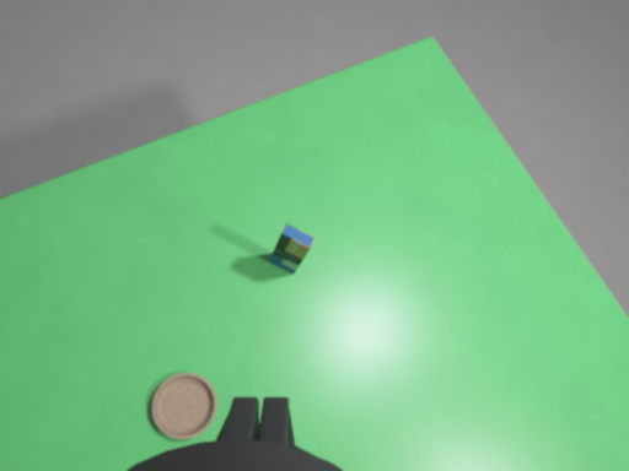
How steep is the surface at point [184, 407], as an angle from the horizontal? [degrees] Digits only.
0
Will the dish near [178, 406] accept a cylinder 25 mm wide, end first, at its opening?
yep
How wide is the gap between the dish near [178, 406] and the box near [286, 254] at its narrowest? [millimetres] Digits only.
116
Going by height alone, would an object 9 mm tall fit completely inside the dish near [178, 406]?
nope
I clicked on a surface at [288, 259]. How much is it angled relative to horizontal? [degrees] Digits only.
90
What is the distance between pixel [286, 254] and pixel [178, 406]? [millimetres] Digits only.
151
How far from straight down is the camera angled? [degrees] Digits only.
23
